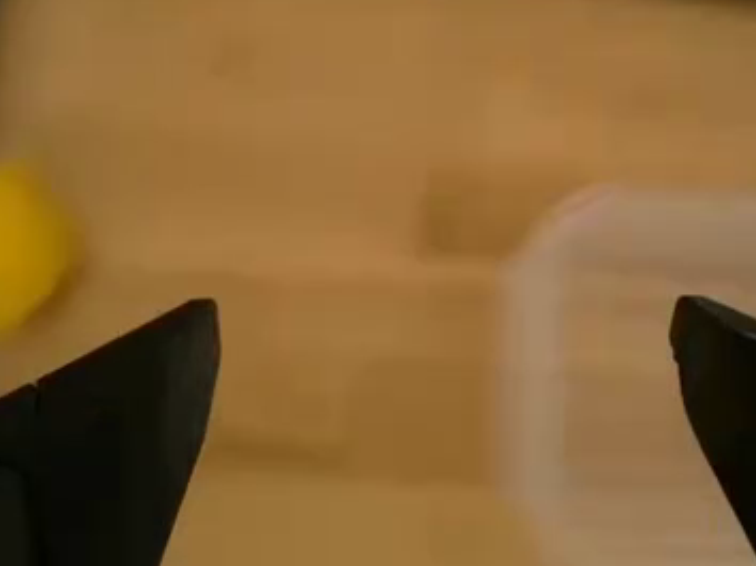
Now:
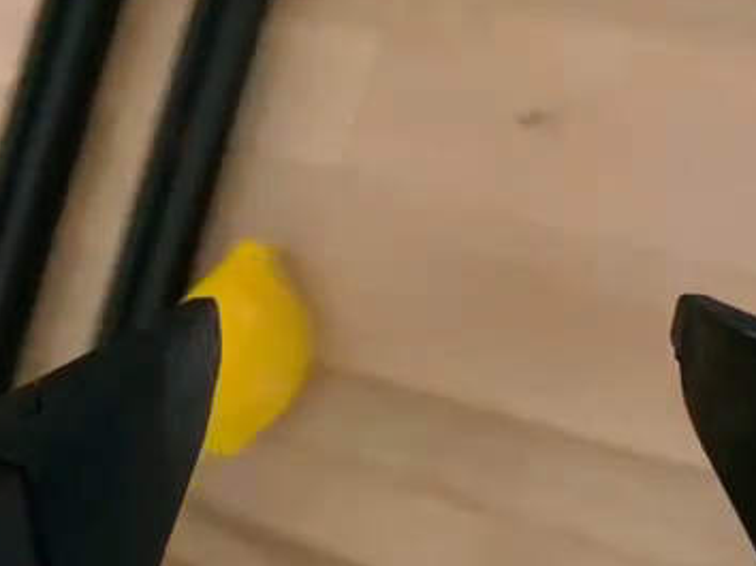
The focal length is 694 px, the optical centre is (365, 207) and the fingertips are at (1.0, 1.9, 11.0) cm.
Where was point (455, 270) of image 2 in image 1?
[181, 174]
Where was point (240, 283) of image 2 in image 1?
out of view
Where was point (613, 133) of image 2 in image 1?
[287, 65]
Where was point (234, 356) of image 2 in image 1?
[2, 261]
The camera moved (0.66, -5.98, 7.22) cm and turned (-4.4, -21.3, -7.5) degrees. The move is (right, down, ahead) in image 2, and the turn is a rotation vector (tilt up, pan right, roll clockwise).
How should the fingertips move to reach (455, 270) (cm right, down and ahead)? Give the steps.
Match in image 1: (181, 174)
Lens distortion: small
Without the rotation = (181, 174) rotated by (4.4, 21.3, 7.5) degrees = (452, 115)
Disparity in y = 115 − 270 = -155 px
Pixels from centre = 115 − 207 = -92 px
Depth = (focal length × move down − pixels from centre × move ahead) ÷ disparity = (694 × (-5.98) − (-92) × 7.22) ÷ (-155) = (-4150.12 − (-664.24)) ÷ (-155) = -3485.88 ÷ (-155) = 22.5 cm
Right of the camera = (x − centre x) × depth ÷ focal length = (455 − 365) × 22.5 ÷ 694 = 2.9 cm
Down from the camera = (y − centre y) × depth ÷ focal length = (270 − 207) × 22.5 ÷ 694 = 2.0 cm
Offset = (right, down, depth) − fingertips = (2.9, 2.0, 22.5) − (1.0, 1.9, 11.0) = (1.9, 0.1, 11.5) cm
Is that point where the fingertips would close? no
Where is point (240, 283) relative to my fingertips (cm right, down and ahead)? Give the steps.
Match in image 1: out of view, so can't triangulate
Estimated depth ≈ 21.2 cm
Right of the camera = (x − centre x) × depth ÷ focal length = (240 − 365) × 21.2 ÷ 694 = -3.8 cm
Down from the camera = (y − centre y) × depth ÷ focal length = (283 − 207) × 21.2 ÷ 694 = 2.3 cm
Offset = (right, down, depth) − fingertips = (-3.8, 2.3, 21.2) − (1.0, 1.9, 11.0) = (-4.8, 0.4, 10.2) cm
Is that point where the fingertips would close? no
